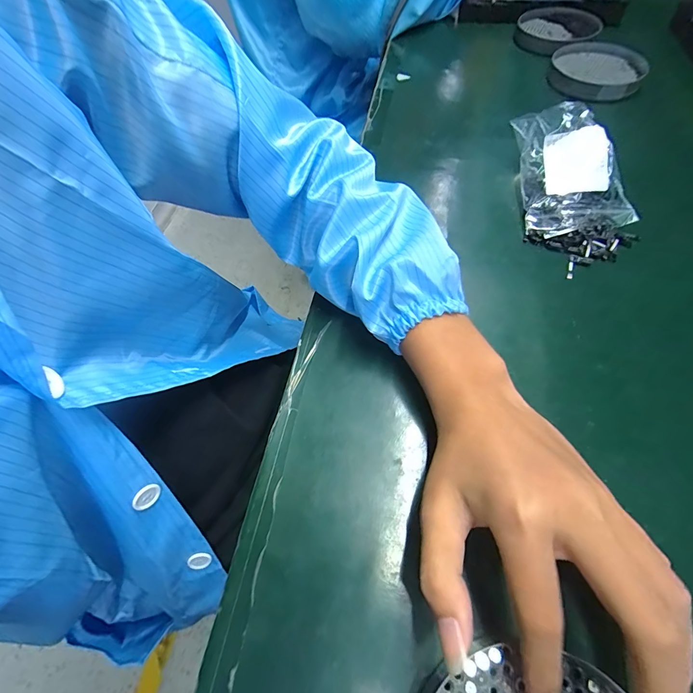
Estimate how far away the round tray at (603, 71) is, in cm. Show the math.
Edges: (550, 59), (646, 75)
True size: about 13.4 cm
Size in the image = sqrt((646 - 550)^2 + (75 - 59)^2) = 97 px
Focal length: about 360 px
Depth = focal length * true size / size in the image = 360 * 13.4 / 97 = 49.7 cm
